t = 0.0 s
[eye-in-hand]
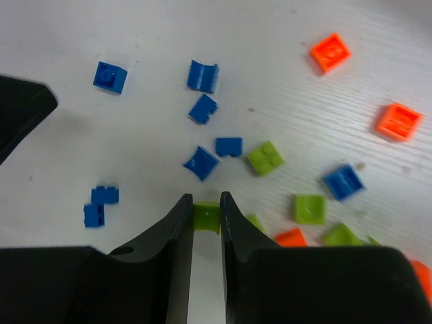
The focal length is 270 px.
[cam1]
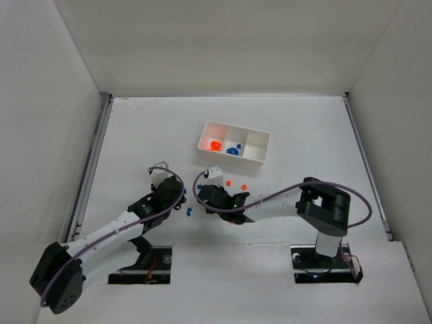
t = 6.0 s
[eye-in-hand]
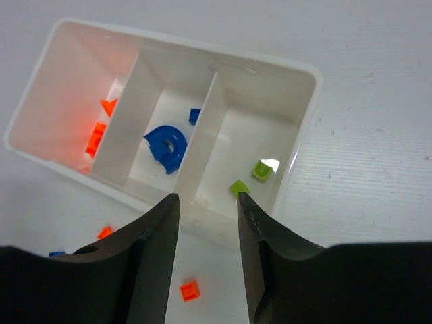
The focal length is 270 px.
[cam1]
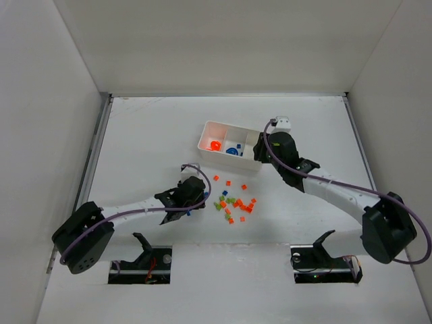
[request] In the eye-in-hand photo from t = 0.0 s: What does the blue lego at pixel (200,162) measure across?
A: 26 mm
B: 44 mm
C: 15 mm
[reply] C
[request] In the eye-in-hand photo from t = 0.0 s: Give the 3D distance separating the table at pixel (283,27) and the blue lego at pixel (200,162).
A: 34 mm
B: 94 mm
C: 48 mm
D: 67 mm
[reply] B
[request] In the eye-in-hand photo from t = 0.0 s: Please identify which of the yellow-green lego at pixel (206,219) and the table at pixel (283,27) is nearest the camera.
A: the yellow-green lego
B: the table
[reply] A
